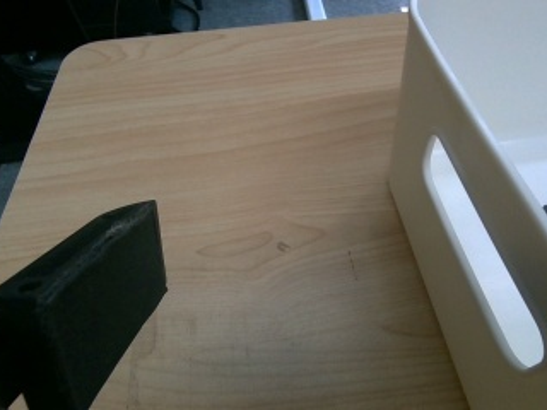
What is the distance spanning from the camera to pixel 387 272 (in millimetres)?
166

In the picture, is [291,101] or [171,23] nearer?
[291,101]

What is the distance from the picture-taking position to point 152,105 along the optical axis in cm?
25.2

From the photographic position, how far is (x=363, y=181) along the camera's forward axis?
19.8 centimetres

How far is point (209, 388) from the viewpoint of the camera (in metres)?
0.148

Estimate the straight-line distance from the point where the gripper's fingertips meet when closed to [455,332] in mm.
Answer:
60

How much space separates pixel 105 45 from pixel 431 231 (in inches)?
11.20

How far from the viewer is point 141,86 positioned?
10.47 inches

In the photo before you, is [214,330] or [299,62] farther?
[299,62]

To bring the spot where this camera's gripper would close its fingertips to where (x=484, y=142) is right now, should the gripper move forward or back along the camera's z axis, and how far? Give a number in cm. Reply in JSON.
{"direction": "back", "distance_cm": 2.8}

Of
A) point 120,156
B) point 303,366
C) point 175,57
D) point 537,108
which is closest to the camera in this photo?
point 303,366

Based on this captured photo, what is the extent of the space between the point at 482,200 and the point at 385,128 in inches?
5.46

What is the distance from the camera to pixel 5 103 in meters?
1.085

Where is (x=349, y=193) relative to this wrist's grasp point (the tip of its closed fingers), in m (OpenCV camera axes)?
(0.020, -0.013, 0.082)

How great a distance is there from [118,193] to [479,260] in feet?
0.616

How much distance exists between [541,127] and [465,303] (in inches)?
5.86

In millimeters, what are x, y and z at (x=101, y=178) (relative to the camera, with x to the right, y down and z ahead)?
(-96, -15, 218)

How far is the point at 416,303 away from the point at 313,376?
54mm

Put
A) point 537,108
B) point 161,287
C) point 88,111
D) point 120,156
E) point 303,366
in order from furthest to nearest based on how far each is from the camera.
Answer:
point 88,111, point 120,156, point 537,108, point 303,366, point 161,287

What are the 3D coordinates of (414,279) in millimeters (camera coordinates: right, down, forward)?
(64, 34, 163)

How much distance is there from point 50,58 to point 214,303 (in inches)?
51.31

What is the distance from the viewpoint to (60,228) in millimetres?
201

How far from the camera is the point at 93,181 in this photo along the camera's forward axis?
21.8 centimetres

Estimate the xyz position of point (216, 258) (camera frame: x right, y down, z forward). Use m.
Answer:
(-0.027, 0.026, 0.180)

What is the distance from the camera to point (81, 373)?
65mm

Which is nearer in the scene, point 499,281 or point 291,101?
point 499,281

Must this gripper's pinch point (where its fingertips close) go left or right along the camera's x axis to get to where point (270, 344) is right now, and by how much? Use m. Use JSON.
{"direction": "left", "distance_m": 0.021}
